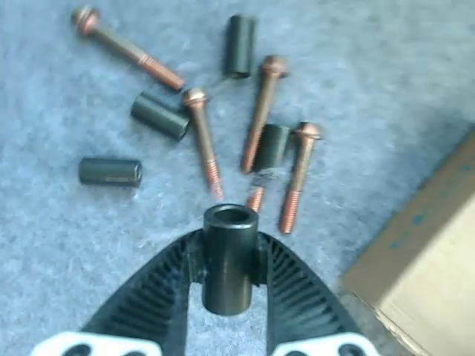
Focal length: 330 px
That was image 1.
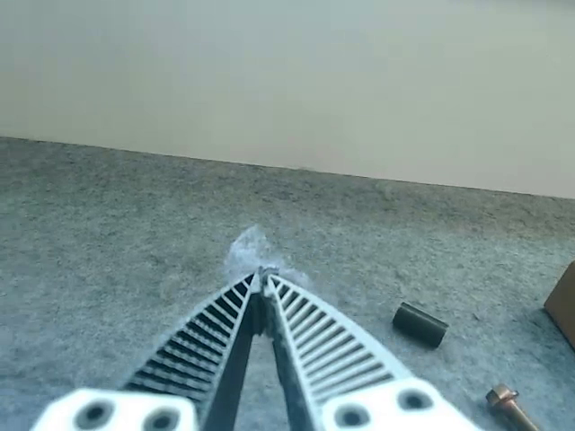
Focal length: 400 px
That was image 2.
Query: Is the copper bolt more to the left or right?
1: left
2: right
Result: 2
